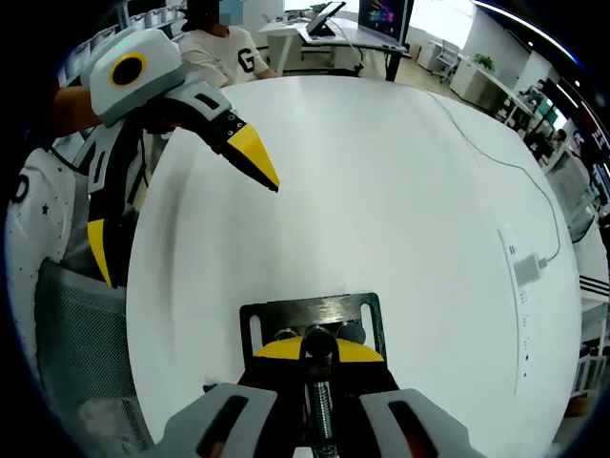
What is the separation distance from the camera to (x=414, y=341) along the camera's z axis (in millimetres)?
178

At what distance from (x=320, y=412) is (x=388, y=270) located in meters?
0.157

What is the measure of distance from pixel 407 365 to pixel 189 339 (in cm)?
23.6

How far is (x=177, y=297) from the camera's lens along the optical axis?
187mm

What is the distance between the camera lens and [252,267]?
20.4 cm

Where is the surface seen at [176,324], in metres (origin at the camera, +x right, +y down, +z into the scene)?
(-0.153, 0.093, 0.176)

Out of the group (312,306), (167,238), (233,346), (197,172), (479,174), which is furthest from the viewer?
(479,174)

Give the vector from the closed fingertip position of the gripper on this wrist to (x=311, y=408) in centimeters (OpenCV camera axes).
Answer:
(-0.6, 7.9, 0.3)

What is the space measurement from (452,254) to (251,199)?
0.263 meters

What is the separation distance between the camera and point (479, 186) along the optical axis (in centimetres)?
26.4

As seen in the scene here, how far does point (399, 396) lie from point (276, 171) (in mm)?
261

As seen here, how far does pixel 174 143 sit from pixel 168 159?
0.147ft

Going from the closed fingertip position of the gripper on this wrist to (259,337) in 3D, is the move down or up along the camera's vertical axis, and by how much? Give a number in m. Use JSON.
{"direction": "down", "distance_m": 0.031}

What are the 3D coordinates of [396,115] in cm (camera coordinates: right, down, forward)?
(16.5, -24.9, 31.8)

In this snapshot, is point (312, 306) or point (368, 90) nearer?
point (312, 306)

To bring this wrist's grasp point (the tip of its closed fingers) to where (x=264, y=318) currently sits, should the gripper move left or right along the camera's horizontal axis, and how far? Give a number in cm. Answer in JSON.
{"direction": "left", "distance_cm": 4.2}

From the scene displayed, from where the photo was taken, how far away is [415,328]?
18.3cm

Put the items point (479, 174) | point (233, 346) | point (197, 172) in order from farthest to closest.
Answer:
point (479, 174) > point (197, 172) > point (233, 346)

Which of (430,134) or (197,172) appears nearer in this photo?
(197,172)

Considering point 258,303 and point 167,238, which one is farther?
point 167,238

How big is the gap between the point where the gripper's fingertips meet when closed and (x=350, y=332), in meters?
0.021

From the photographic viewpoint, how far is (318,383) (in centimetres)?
13.3

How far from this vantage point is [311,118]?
298 millimetres

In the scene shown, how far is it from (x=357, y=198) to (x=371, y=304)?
4.92 inches

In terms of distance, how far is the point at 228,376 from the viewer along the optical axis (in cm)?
16.0

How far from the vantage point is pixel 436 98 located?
0.381 metres

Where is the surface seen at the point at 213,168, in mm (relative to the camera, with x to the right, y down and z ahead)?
(-145, -107, 254)
